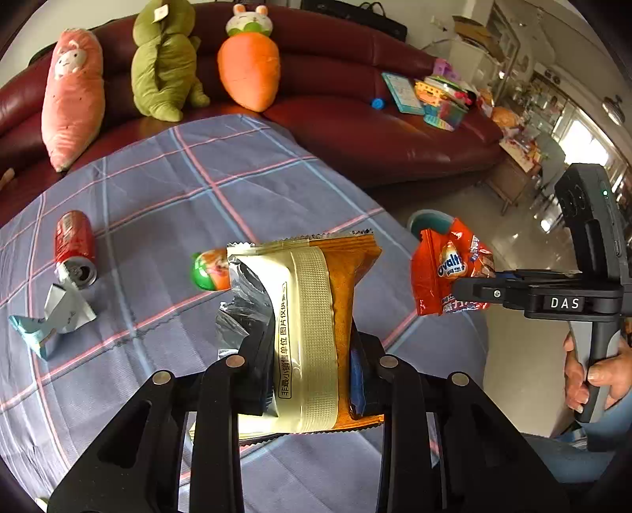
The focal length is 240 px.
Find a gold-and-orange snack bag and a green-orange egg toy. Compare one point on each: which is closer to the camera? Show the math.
Gold-and-orange snack bag: pixel (308, 315), depth ~ 8.7 cm
Green-orange egg toy: pixel (209, 268), depth ~ 23.0 cm
Compare the depths: 8.7 < 23.0
Closer to the camera: gold-and-orange snack bag
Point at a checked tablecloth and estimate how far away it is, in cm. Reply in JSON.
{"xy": [197, 189], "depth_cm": 32.4}
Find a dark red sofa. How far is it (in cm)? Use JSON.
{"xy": [375, 138], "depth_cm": 70.3}
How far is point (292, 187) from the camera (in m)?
0.36
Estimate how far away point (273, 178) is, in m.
0.36
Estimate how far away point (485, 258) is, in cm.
15.3
